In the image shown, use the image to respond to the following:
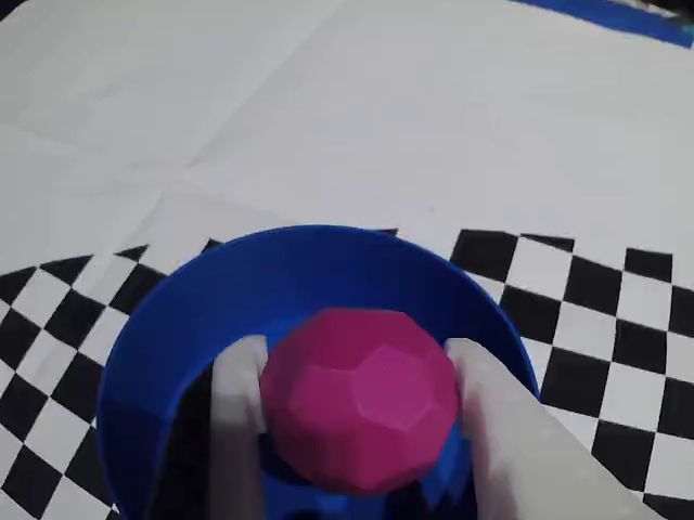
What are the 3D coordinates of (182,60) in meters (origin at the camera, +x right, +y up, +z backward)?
(-0.110, 0.104, -0.283)

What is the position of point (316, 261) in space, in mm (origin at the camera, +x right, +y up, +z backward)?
(-20, -2, -163)

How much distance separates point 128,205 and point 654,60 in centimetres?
27.7

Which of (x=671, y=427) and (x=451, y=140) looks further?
(x=451, y=140)

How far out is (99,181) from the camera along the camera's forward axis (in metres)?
0.223

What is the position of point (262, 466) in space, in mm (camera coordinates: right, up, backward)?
(-34, -57, -149)

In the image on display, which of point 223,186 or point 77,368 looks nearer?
point 77,368

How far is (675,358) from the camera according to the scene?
0.171 metres

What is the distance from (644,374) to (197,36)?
0.920ft

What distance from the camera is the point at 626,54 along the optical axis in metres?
0.288

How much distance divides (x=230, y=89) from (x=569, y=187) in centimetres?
15.9

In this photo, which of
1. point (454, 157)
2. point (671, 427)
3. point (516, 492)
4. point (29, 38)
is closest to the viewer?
point (516, 492)

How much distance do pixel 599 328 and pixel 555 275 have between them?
0.081ft

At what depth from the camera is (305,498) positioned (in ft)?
0.472

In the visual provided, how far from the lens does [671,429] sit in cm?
15.5

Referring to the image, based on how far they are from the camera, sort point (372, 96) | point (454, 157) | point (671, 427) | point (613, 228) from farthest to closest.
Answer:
point (372, 96), point (454, 157), point (613, 228), point (671, 427)

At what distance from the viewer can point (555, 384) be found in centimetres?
16.8

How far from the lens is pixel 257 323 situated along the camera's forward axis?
17.7cm

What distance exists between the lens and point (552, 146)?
236 mm

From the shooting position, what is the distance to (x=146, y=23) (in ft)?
1.040

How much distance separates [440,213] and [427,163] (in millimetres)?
27

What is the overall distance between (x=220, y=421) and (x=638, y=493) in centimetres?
11.9
